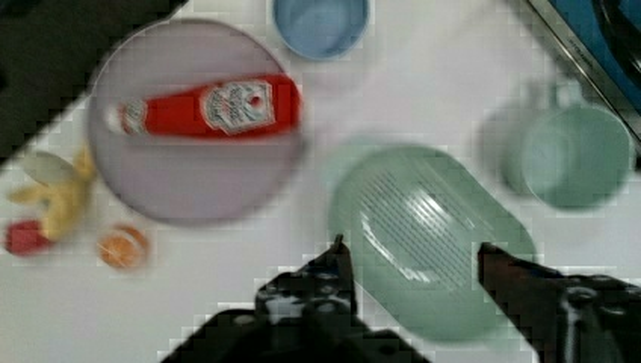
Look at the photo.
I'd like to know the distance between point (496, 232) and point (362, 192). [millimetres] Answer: 168mm
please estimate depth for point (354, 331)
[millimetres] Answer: 96mm
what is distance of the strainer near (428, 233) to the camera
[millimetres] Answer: 567mm
